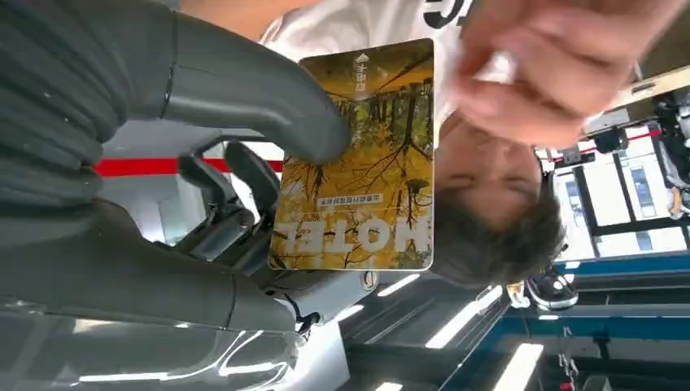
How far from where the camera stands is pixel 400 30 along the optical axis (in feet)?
1.605

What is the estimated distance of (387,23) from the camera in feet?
1.608

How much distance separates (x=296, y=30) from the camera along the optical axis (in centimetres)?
44.7

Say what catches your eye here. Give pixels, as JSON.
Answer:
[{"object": "card", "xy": [357, 163]}]
